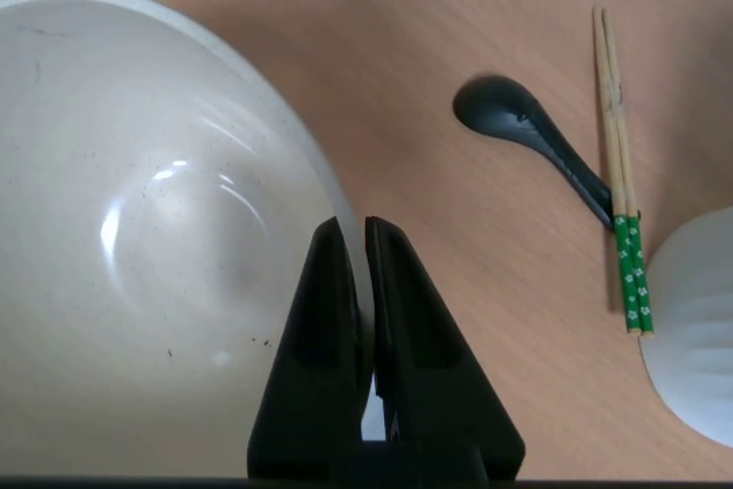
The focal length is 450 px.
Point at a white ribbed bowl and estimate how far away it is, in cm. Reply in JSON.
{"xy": [714, 338], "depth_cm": 22.4}
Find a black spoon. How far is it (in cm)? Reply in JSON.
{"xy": [531, 122], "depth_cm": 26.8}
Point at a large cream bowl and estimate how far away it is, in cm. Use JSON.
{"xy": [97, 232], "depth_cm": 16.4}
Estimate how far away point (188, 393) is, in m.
0.16
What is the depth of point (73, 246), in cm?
16.1
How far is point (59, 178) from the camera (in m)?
0.15
